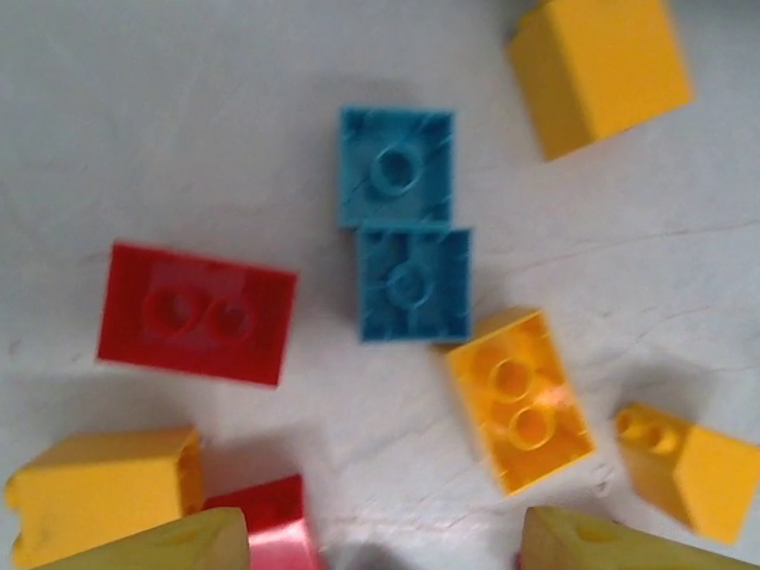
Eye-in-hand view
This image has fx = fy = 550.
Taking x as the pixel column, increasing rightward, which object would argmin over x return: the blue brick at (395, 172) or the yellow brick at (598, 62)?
the blue brick

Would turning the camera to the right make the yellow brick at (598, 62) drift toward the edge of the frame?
no

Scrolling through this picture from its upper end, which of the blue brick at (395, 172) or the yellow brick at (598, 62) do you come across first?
the yellow brick

